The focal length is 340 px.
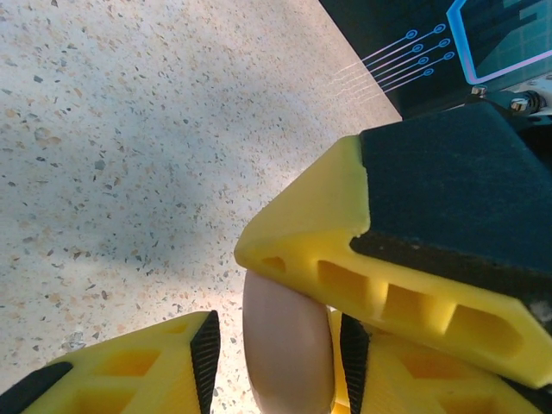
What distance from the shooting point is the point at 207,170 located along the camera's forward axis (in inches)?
7.75

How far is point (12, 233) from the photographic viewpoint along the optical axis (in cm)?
11.2

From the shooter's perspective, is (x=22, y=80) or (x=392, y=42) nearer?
(x=22, y=80)

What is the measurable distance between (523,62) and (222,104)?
0.652 meters

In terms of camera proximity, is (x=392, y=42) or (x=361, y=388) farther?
(x=392, y=42)

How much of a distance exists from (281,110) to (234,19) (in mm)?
80

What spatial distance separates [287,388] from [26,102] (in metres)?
0.136

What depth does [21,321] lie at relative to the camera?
10.8 cm

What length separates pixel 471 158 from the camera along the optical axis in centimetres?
6.1

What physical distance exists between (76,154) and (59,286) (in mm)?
53

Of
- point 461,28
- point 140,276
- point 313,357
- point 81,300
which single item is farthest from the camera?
point 461,28

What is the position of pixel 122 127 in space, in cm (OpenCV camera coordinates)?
(-7.2, -3.7, 15.7)

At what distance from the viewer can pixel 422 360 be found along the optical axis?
65 mm

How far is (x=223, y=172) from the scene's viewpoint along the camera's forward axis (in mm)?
208

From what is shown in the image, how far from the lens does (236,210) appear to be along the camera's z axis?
20.9cm

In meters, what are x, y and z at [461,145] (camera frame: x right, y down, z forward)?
(0.036, -0.012, 0.064)

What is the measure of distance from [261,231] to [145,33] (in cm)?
16.3

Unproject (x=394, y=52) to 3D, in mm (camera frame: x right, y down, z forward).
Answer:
(202, -262, 566)

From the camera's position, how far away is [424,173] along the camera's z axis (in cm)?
6.0

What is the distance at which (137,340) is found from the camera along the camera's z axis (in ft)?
0.238

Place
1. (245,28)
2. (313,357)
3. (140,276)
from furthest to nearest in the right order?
1. (245,28)
2. (140,276)
3. (313,357)

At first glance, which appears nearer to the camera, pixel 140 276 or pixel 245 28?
pixel 140 276

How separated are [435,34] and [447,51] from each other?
0.052 meters
